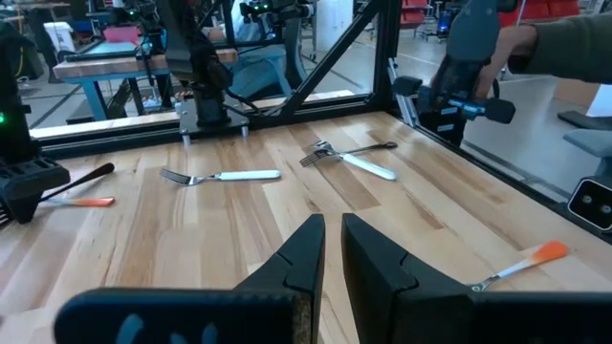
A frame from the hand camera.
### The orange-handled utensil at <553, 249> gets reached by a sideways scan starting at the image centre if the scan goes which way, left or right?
right

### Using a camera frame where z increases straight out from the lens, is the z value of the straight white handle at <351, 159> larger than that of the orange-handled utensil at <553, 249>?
yes

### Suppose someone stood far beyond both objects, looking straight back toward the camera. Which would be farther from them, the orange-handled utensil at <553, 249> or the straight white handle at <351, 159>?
the orange-handled utensil

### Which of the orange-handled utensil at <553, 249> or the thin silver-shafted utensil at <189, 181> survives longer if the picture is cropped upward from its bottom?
the thin silver-shafted utensil

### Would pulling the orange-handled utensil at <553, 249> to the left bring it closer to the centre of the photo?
yes

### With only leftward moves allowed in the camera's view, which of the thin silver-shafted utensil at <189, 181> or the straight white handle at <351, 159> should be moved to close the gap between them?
the straight white handle

